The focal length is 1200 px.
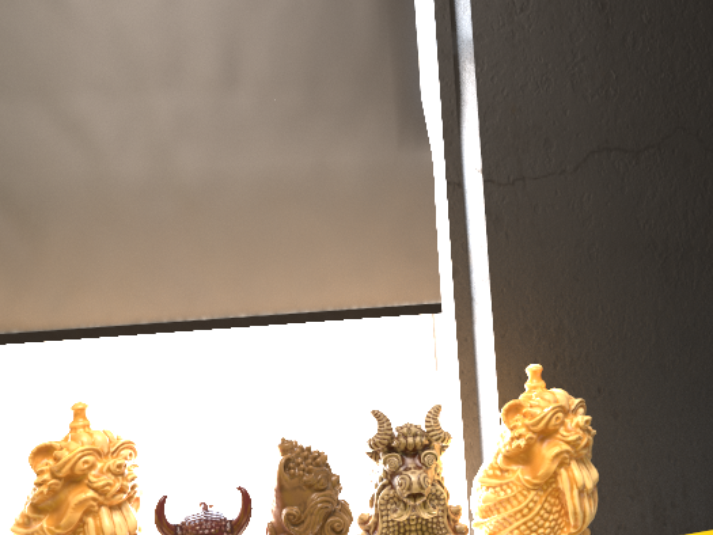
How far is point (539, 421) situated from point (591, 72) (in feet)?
3.60

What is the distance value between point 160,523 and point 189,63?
1342 mm

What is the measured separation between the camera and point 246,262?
11.1 ft

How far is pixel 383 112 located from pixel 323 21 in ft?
1.03

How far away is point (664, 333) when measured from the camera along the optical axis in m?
3.38

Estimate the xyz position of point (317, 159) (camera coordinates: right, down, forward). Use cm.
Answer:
(-11, -31, 343)

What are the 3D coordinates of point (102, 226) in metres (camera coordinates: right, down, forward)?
(-0.70, -0.12, 3.32)

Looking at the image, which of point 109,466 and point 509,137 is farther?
point 509,137

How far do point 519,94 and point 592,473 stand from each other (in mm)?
1086

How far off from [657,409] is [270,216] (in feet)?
4.00

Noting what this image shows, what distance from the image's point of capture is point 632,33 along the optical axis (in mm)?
3389

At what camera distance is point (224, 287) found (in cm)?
339

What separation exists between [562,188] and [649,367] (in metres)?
0.56

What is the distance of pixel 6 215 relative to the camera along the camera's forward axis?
327 cm

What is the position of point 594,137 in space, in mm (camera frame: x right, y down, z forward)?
(671, -367, 3361)

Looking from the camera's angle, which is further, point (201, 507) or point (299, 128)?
point (299, 128)

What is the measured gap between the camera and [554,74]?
334 cm

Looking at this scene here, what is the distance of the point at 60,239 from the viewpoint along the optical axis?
3.30 m

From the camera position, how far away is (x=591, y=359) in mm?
3343

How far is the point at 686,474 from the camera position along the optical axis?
3385mm

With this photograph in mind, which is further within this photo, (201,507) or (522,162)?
(522,162)
